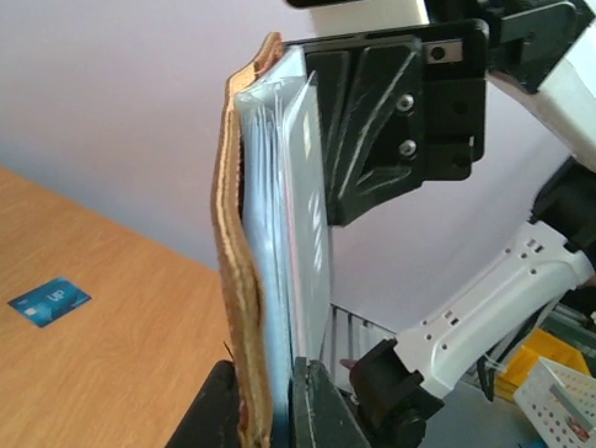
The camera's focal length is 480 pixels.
The leather at 235,234 sits 80 millimeters from the camera.
The estimated depth of the blue card at 50,299 from the camera is 556 millimeters.
Of the spot at 547,347 and the spot at 409,78, the more distant from the viewpoint is the spot at 547,347.
Out of the spot at 341,203 and the spot at 548,425, the one further from the camera is the spot at 548,425.
Seen from the camera, the spot at 225,224 lies at a depth of 80 millimeters.
The estimated depth of the spot at 204,393 from the camera is 77 millimeters.
